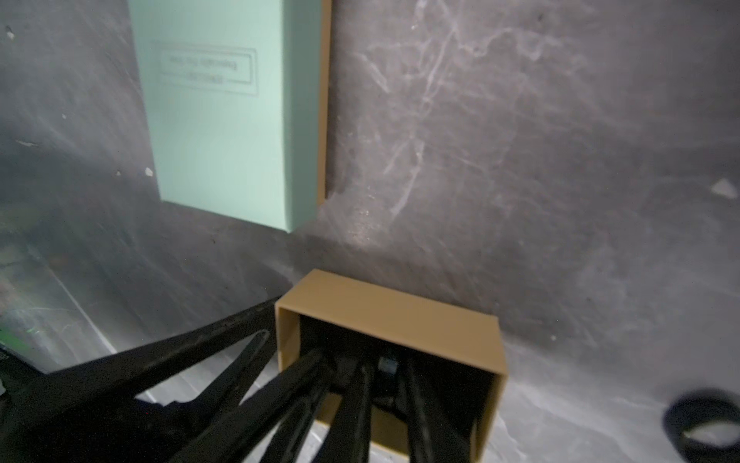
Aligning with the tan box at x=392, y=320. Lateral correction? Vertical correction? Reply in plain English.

The offset is 0.1 in to the right and 0.8 in up.

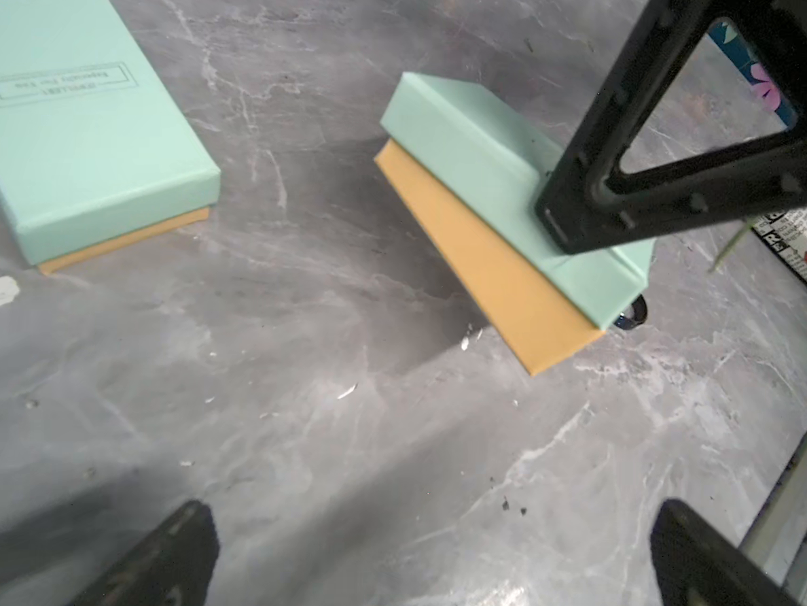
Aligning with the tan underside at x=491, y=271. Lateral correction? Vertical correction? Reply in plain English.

The offset is 0.5 in to the right and 1.1 in up.

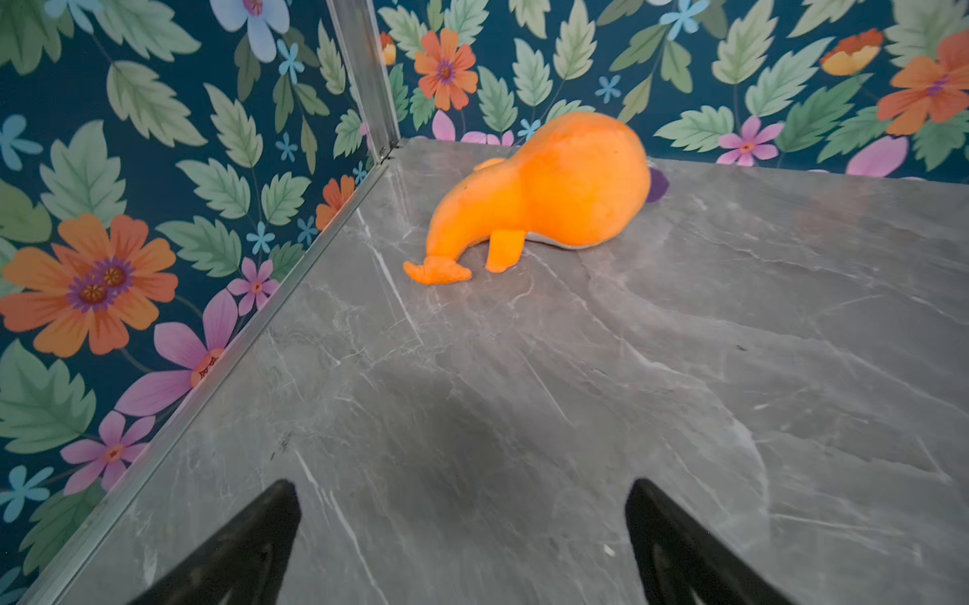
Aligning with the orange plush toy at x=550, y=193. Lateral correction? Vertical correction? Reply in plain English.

The offset is 2.7 in to the right and 1.5 in up.

